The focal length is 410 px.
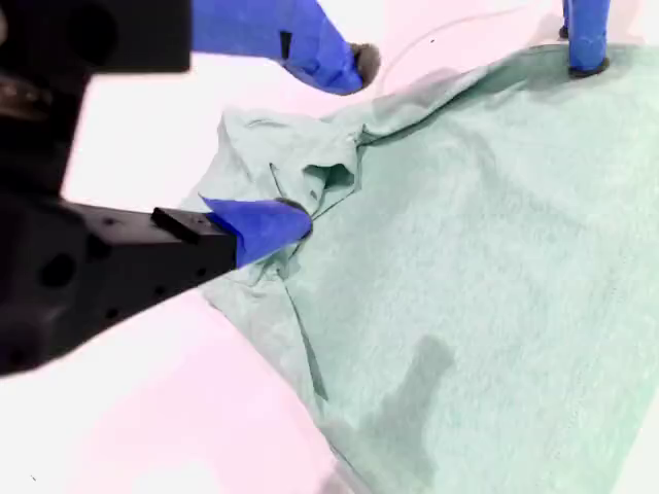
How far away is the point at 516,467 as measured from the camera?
13.2cm

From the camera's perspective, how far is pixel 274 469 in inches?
7.49

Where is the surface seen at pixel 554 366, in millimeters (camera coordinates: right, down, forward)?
(74, 38, 134)

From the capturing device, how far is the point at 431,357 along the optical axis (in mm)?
156

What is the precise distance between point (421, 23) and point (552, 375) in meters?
0.176

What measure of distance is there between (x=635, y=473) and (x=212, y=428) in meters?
0.187

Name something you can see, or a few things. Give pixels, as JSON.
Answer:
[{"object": "crumpled cloth", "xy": [474, 258]}]

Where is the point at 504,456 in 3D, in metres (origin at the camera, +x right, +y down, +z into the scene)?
(0.057, 0.068, 0.135)

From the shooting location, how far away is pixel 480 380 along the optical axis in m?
0.145

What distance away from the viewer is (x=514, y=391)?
0.139 m

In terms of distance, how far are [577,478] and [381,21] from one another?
22.5 centimetres

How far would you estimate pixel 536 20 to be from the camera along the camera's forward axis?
170 millimetres

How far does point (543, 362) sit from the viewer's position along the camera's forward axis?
136 millimetres

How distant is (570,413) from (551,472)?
0.020 meters

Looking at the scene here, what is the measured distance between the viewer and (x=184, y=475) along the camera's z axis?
0.732 ft
